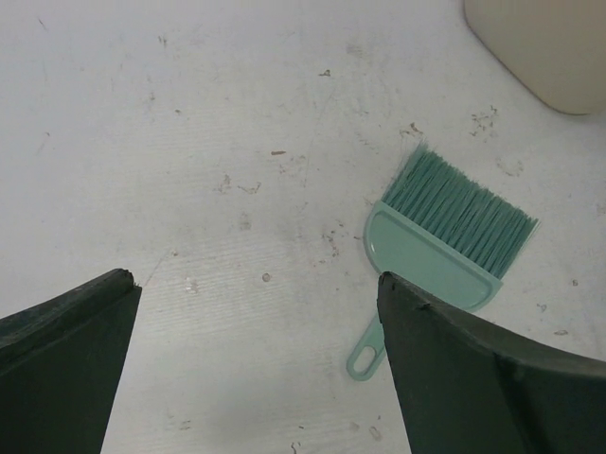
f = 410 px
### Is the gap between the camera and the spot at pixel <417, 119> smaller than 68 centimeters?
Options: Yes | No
Yes

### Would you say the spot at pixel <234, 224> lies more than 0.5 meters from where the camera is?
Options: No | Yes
No

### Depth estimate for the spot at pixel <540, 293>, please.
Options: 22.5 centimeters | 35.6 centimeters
35.6 centimeters

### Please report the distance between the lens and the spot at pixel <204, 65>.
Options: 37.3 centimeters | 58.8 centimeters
37.3 centimeters

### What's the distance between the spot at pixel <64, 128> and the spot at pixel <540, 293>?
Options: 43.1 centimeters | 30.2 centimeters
43.1 centimeters

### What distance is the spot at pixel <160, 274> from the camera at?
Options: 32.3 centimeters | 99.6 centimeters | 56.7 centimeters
32.3 centimeters

